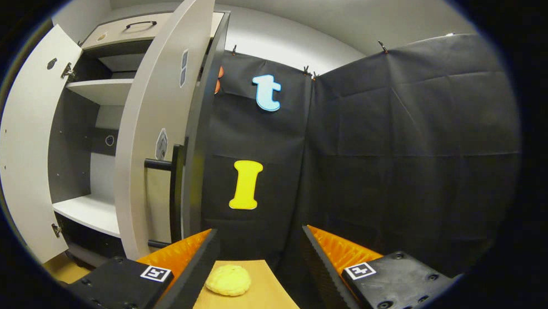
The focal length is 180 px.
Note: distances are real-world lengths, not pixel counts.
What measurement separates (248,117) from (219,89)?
0.26m

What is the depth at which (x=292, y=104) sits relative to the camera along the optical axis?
4.014 feet

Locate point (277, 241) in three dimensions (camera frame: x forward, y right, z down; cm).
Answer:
(113.5, 3.6, 70.8)

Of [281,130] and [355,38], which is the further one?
[355,38]

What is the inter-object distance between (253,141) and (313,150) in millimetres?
407

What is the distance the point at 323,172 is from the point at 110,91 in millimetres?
1108

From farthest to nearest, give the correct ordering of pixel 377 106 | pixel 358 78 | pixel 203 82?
pixel 358 78
pixel 377 106
pixel 203 82

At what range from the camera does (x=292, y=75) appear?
1257 millimetres

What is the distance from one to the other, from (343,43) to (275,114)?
6.454 ft

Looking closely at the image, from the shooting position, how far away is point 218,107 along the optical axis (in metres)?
0.96

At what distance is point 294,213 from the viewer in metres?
1.17

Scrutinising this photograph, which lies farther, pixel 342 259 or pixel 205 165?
pixel 205 165

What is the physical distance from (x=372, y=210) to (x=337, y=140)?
0.49 meters

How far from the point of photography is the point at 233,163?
99.9 cm

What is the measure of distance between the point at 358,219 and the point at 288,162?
2.020ft

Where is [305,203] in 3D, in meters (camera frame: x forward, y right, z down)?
(1.109, 0.209, 0.361)

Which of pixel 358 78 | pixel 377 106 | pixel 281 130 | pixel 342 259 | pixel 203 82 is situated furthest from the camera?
pixel 281 130

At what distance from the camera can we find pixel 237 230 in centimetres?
99.6

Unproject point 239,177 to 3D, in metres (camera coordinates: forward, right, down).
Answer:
(1.013, -0.201, 0.152)

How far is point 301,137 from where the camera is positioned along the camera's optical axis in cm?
124.5

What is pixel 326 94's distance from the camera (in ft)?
3.80

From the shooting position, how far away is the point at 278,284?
576 mm

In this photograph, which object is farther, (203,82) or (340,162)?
(340,162)
